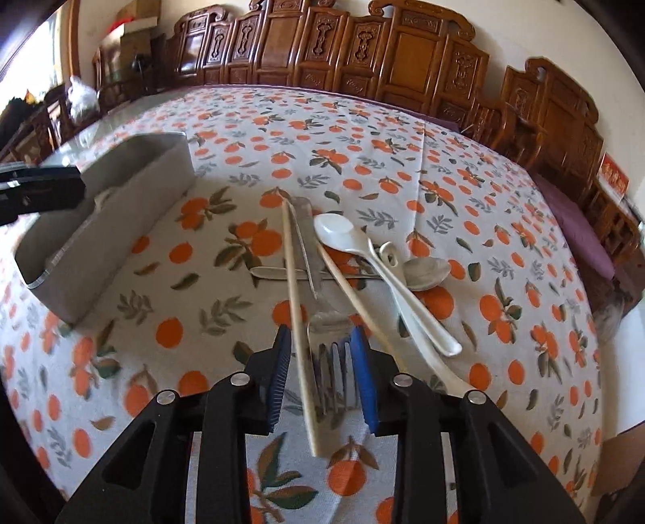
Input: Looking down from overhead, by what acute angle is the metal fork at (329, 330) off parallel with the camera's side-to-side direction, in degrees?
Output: Roughly 81 degrees
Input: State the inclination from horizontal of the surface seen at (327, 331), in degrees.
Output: Roughly 1 degree
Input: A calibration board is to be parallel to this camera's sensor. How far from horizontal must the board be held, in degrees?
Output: Roughly 40 degrees
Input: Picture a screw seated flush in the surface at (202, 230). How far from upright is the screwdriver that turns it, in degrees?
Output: Roughly 0 degrees
